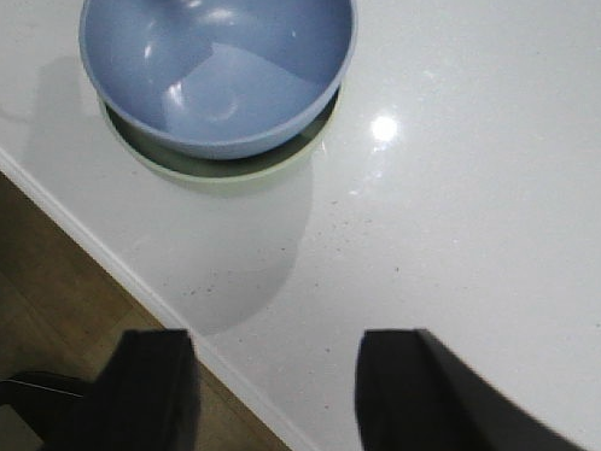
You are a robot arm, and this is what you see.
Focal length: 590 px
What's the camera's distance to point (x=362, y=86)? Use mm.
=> Somewhere near 392 millimeters.
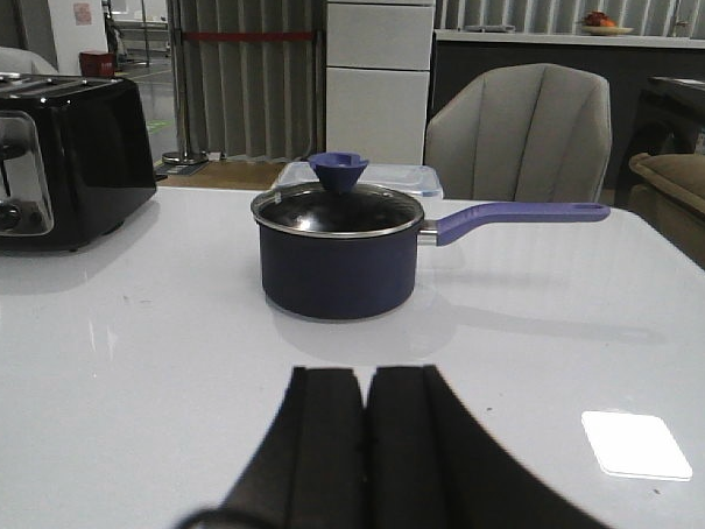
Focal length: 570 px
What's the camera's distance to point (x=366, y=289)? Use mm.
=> Somewhere near 538 millimeters.
